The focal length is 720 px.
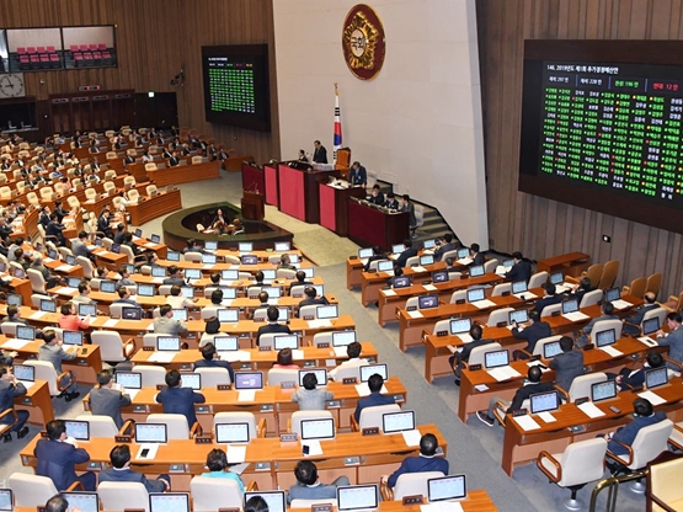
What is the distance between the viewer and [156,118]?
32.9 meters

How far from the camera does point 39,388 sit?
9.28 meters

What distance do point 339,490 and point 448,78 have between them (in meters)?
12.5

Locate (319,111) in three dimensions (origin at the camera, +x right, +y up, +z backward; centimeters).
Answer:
(-69, 451, -2245)

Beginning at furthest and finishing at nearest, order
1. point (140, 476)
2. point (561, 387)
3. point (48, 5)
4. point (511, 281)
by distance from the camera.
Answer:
point (48, 5)
point (511, 281)
point (561, 387)
point (140, 476)

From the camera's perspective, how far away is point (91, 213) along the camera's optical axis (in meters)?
18.9

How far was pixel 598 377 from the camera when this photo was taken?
8.80 meters

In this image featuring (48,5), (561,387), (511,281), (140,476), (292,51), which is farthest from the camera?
(48,5)

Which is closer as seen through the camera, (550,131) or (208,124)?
(550,131)

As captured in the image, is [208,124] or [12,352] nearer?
[12,352]

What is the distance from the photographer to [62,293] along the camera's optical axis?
13.0 metres

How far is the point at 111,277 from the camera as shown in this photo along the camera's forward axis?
14.3m

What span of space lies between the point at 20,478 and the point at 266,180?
15.2 m

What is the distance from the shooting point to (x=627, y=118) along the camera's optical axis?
13.1 m

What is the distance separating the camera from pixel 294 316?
12344 mm

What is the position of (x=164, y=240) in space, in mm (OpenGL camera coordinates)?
(-4737, 411, -19239)

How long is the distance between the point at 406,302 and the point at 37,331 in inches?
237

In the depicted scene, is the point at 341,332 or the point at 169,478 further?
the point at 341,332

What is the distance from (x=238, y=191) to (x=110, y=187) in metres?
4.34

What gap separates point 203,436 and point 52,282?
6.38 metres

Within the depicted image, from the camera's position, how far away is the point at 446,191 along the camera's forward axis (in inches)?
705

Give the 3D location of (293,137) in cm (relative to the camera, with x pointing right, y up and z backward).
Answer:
(-161, 398, -2413)

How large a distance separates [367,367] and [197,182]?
18.2m
